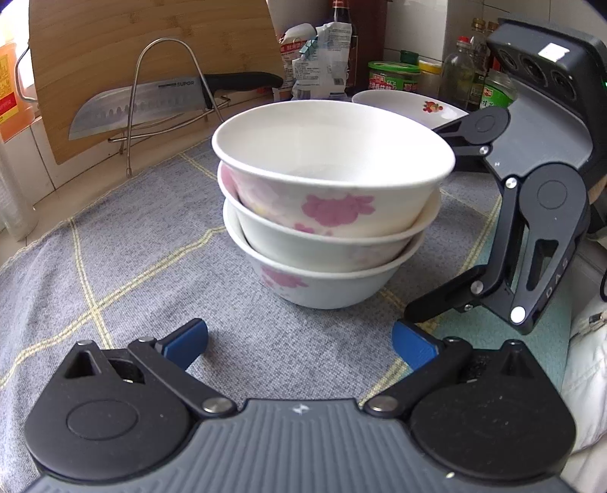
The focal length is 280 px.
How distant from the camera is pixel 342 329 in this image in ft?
0.489

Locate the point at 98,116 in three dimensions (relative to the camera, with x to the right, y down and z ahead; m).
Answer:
(-0.218, -0.149, 0.218)

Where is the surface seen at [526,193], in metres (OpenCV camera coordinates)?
(0.115, -0.031, 0.107)

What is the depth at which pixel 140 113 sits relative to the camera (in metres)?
0.253

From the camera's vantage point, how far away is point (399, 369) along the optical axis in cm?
13.1

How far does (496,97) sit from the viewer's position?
1.208 ft

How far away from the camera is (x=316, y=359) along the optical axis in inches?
5.38

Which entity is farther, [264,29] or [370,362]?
[264,29]

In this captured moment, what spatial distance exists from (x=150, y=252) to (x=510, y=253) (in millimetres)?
226

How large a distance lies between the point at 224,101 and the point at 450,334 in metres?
0.356

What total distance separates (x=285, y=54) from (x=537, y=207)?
0.469 m

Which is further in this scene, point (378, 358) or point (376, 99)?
point (376, 99)

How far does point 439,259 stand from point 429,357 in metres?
0.106

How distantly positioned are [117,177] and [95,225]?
9.3 centimetres

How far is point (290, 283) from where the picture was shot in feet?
0.406

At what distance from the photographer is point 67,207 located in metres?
0.239

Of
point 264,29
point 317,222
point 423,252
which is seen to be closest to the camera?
point 317,222

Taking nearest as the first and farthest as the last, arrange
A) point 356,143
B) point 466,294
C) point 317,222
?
1. point 317,222
2. point 466,294
3. point 356,143

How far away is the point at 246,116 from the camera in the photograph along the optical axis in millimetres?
135

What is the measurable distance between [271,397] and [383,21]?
0.654m

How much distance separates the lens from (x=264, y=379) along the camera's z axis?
0.129 meters

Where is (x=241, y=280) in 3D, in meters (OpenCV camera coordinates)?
(-0.037, 0.016, 0.172)
